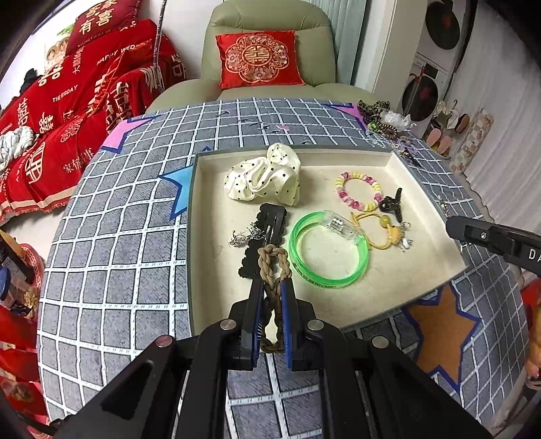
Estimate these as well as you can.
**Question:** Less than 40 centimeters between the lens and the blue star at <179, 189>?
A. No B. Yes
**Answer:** B

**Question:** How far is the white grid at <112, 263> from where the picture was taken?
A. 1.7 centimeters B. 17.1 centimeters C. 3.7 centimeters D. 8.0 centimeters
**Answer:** B

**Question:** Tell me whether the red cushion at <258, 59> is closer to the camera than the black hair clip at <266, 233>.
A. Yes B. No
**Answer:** B

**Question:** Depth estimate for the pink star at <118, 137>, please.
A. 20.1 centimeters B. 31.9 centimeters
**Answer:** B

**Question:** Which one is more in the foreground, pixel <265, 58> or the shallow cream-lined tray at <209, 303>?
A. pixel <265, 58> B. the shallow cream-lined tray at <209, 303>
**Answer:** B

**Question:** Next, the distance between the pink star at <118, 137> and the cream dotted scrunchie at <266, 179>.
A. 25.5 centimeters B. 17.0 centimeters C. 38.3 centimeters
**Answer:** C

